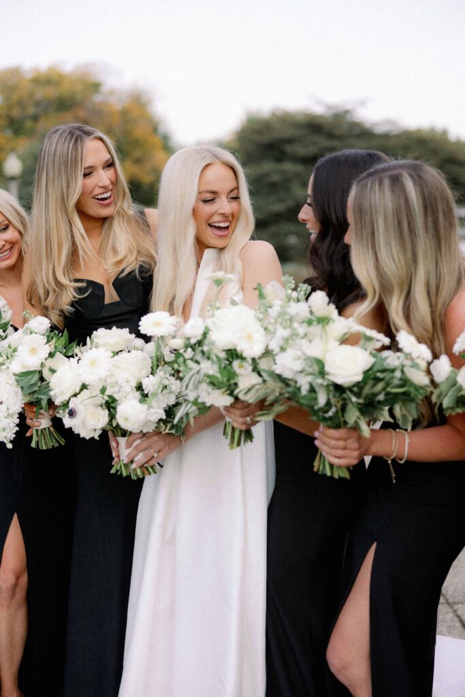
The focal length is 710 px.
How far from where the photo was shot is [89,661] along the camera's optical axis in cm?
330

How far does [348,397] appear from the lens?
2.23 meters

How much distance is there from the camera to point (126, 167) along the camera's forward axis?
2678cm

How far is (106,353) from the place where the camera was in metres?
2.76

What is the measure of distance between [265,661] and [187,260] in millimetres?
1800

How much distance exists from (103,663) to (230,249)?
202 cm

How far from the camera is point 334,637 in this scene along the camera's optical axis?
2686mm

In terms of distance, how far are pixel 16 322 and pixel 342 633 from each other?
2273mm

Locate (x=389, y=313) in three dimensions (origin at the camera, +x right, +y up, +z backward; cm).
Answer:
(55, 12, -249)

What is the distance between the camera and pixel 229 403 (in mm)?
2453

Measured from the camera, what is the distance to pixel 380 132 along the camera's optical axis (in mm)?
22078

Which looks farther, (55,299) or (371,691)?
(55,299)

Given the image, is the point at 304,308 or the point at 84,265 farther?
the point at 84,265

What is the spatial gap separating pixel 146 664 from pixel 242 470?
94cm

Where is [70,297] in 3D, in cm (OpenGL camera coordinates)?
(-79, 25, -346)

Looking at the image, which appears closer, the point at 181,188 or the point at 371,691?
the point at 371,691

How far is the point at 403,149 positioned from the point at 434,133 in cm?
112

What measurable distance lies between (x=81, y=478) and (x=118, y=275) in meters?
1.02

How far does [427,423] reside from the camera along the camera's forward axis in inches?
102

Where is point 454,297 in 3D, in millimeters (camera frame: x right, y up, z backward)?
(778, 180, -2475)

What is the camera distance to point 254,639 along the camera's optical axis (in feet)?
9.90

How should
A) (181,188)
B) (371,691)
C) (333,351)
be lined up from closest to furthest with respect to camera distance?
(333,351), (371,691), (181,188)

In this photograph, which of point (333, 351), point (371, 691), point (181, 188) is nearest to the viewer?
point (333, 351)
